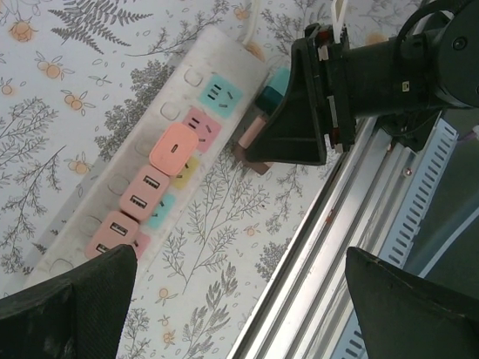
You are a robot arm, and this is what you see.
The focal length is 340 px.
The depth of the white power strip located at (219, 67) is 33.5 cm.
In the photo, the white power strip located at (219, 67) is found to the left of the gripper.
